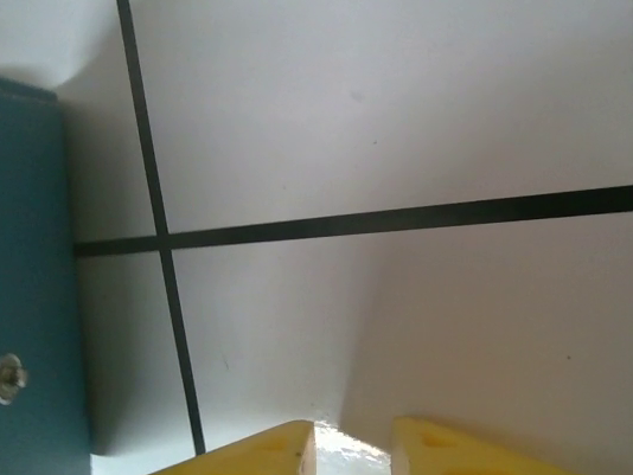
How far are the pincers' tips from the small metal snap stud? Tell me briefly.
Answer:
Around 0.076 metres, I'd say.
